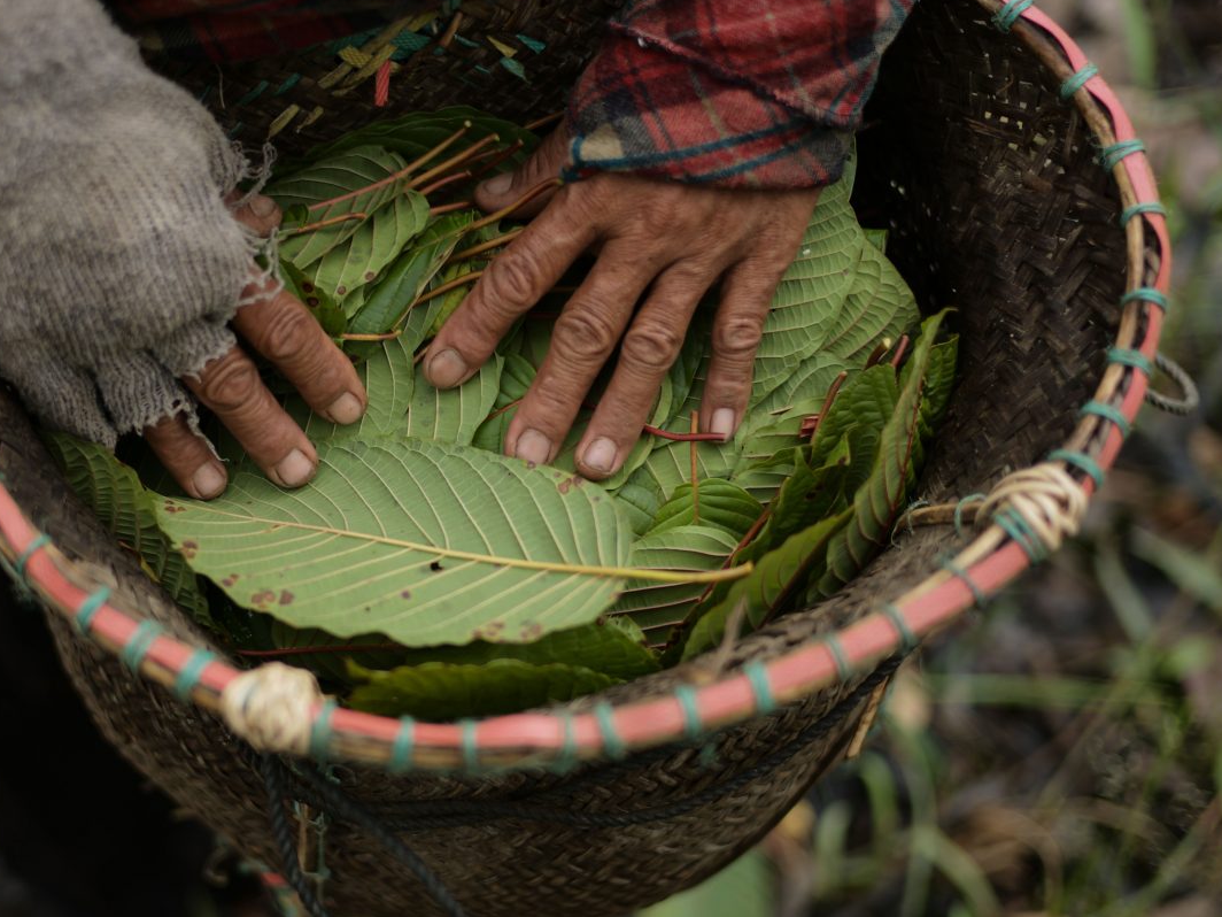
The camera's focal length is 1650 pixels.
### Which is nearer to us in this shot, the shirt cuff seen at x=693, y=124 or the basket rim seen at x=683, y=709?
The basket rim

